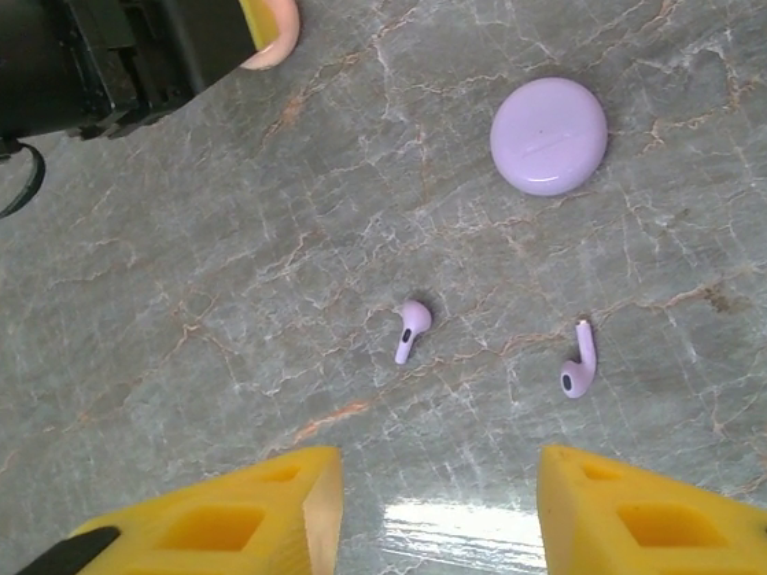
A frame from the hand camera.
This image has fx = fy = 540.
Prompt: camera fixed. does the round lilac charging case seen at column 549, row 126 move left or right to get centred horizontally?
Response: left

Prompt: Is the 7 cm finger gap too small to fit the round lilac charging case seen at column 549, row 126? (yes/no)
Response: No

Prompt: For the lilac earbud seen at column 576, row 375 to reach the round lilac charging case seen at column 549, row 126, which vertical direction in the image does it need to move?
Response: up

